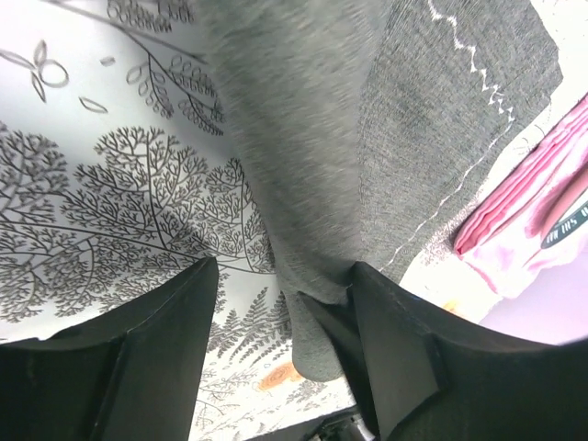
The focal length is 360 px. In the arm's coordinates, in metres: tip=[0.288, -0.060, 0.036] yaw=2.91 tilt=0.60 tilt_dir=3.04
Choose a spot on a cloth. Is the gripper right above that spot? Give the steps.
Cloth: pixel (499, 241)
Where the gripper would land: (280, 264)
Gap right in the picture ≈ 0.285 m
Gap up in the picture ≈ -0.172 m, ignoring height (the point only appears above the landing spot because of the viewpoint)
Picture right, in the arm's axes = (cos(yaw), sin(yaw)) = (cos(2.91), sin(2.91)) = (-0.973, 0.230)
Picture up, in the arm's axes = (-sin(yaw), cos(yaw)) = (-0.230, -0.973)
Move = gap right × picture right + gap up × picture up = 0.285 × (-0.973, 0.230) + (-0.172) × (-0.230, -0.973) = (-0.238, 0.233) m
New position = tip + move = (0.288, -0.060) + (-0.238, 0.233) = (0.050, 0.173) m
Length of the move = √((-0.238)² + 0.233²) = 0.333 m
Lined up (within 0.02 m)? 0.333 ≥ 0.02, so no
